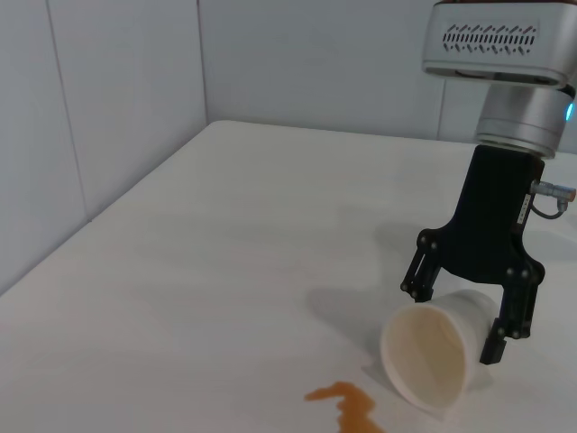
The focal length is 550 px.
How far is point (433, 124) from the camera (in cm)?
86.9
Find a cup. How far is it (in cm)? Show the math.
Position in the image: (428, 356)
Endpoints: (399, 393), (473, 290)
Apparent size = √((473 − 399)² + (393 − 290)²) = 127 px
Actual size ≈ 10.4 cm
Distance = focal length × actual size / apparent size = 550 × 10.4 / 127 = 45.0 cm
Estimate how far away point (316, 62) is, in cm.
86.0
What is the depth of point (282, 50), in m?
0.861
